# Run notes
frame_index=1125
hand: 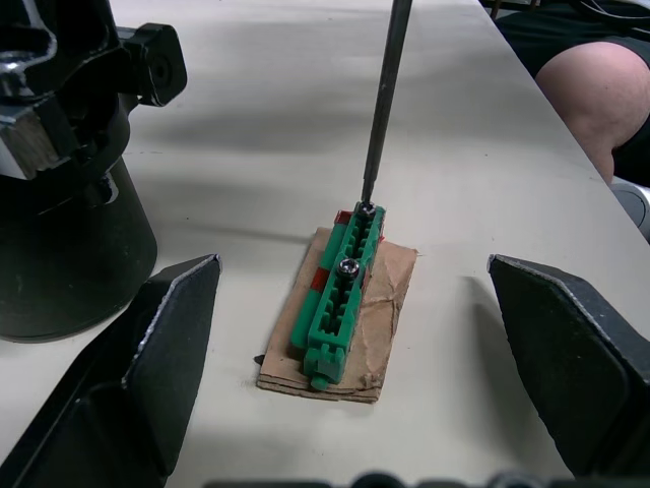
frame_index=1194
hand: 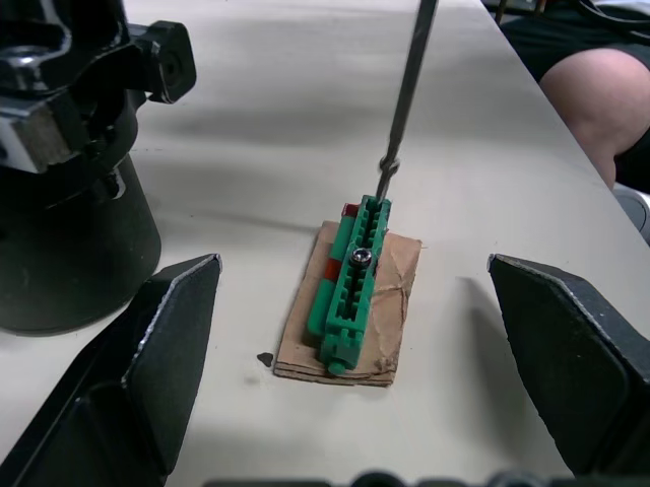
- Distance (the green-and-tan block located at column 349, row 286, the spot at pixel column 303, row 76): 147 millimeters
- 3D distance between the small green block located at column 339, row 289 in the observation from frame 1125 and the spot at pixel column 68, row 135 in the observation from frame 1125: 60 millimeters
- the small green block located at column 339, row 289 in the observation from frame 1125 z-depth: 92 millimeters
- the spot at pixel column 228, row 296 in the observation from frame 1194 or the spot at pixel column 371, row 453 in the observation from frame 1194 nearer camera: the spot at pixel column 371, row 453 in the observation from frame 1194
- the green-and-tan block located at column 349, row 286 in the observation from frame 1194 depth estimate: 96 millimeters
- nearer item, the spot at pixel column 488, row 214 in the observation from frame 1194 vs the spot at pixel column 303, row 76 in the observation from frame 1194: the spot at pixel column 488, row 214 in the observation from frame 1194
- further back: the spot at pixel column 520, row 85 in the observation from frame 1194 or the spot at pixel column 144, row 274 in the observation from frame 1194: the spot at pixel column 520, row 85 in the observation from frame 1194
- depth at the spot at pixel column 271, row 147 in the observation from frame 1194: 154 millimeters
